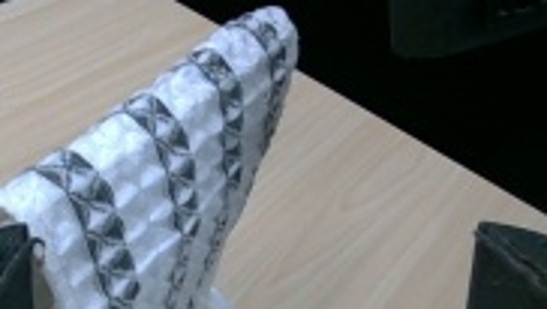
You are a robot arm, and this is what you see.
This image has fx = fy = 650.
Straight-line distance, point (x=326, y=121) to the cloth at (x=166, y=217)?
0.388 m
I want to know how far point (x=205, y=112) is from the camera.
The depth is 0.197 m.
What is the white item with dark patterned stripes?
A textured cloth, perhaps a towel
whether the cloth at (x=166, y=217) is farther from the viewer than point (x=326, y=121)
No.
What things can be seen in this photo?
A patterned cloth, a wood-look table, dark gripper fingers, a dark object in the background
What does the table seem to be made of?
It seems to be made of light-coloured wood or a wood-look laminate.
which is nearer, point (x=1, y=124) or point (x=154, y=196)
The nearer one is point (x=154, y=196).
